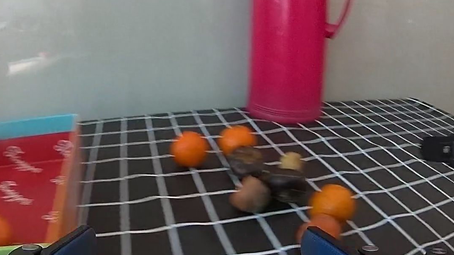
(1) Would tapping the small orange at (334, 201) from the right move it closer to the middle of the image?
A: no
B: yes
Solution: B
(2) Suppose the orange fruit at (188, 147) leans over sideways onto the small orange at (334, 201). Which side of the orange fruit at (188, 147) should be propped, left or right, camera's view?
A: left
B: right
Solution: B
